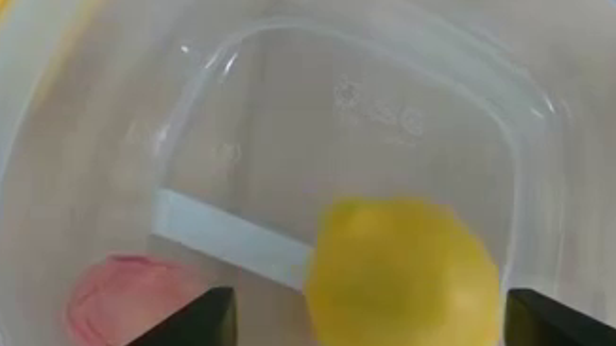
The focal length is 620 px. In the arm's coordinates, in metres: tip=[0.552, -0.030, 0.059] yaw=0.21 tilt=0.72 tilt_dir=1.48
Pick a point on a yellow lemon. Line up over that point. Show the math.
Yellow lemon: at (403, 292)
Spot straight below the gripper: (342, 336)
Offset right in the image ≈ 0.011 m
Offset up in the image ≈ 0.009 m
Image right, in the arm's axes = (cos(yaw), sin(yaw)) = (cos(0.21), sin(0.21)) = (0.978, 0.208)
Image up, in the arm's axes = (-sin(yaw), cos(yaw)) = (-0.208, 0.978)
Move = offset right · image right + offset up · image up = 0.011 · (0.978, 0.208) + 0.009 · (-0.208, 0.978) = (0.009, 0.011) m
New position = tip + move = (0.552, -0.030) + (0.009, 0.011) = (0.561, -0.019) m
Distance to move = √(0.009² + 0.011²) = 0.014 m
Lined up before moving (within 0.02 m)? 0.014 < 0.02, so yes
